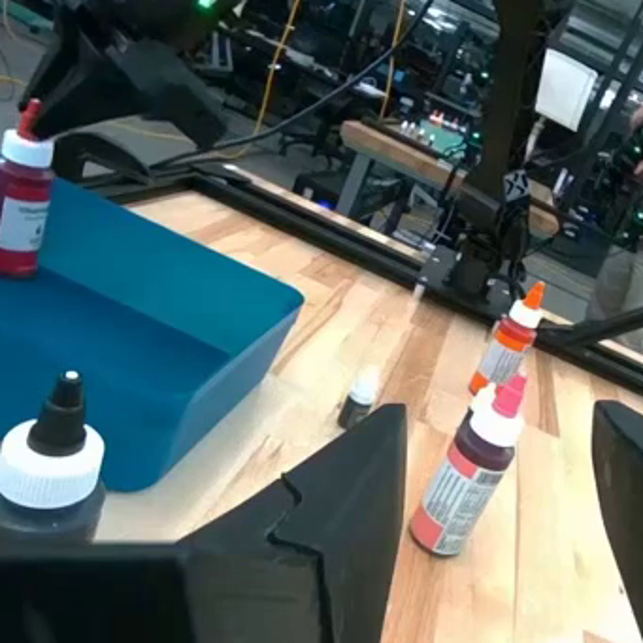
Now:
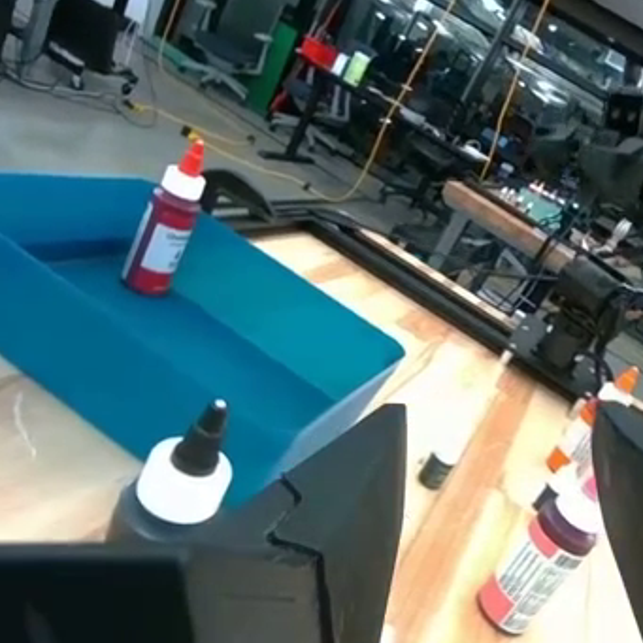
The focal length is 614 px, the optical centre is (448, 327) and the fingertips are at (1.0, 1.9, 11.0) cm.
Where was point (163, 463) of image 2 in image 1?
[19, 448]
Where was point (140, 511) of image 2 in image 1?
[3, 503]
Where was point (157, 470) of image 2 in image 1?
[14, 457]
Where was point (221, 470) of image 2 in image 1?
[91, 445]
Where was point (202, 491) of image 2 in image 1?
[70, 470]
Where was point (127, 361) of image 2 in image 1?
out of view
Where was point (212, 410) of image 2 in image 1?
[63, 382]
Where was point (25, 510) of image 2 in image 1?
out of view
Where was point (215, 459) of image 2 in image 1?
[82, 434]
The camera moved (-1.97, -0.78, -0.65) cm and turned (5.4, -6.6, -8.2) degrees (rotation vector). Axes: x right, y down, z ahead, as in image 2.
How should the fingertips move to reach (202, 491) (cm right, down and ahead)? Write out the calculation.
In image 1: (70, 470)
Lens distortion: small
Without the rotation = (70, 470) rotated by (-5.4, 6.6, 8.2) degrees = (135, 472)
Parallax in x = 135 - 202 = -67 px
Pixels from centre = 135 - 448 = -313 px
Depth = (focal length * move right - pixels from centre * move ahead) / parallax = (614 * (-1.97) - (-313) * (-0.65)) / (-67) = (-1209.58 - 203.45) / (-67) = -1413.03 / (-67) = 21.1 cm
Right of the camera = (x - centre x) * depth / focal length = (202 - 448) * 21.1 / 614 = -8.5 cm
Down from the camera = (y - centre y) * depth / focal length = (491 - 327) * 21.1 / 614 = 5.6 cm
From the fingertips = (right, down, depth) - fingertips = (-8.5, 5.6, 21.1) - (1.0, 1.9, 11.0) = (-9.5, 3.7, 10.1) cm
Between the fingers? no
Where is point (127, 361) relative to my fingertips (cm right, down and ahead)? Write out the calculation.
In image 1: out of view, so can't triangulate
Estimated depth ≈ 31.2 cm
Right of the camera ≈ -16.5 cm
Down from the camera ≈ 1.7 cm
From the fingertips = (right, down, depth) - fingertips = (-16.5, 1.7, 31.2) - (1.0, 1.9, 11.0) = (-17.5, -0.2, 20.2) cm
Between the fingers? no
